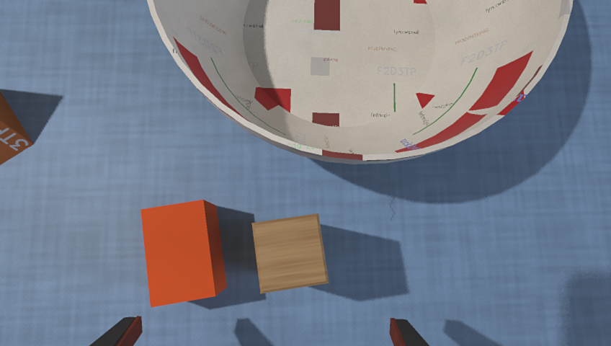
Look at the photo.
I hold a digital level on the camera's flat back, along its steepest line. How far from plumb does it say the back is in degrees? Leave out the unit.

80

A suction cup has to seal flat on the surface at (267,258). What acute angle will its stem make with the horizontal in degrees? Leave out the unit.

90

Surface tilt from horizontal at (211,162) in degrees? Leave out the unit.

0

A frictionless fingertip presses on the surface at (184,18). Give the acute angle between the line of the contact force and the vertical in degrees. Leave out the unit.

68

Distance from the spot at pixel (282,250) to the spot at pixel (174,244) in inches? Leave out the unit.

2

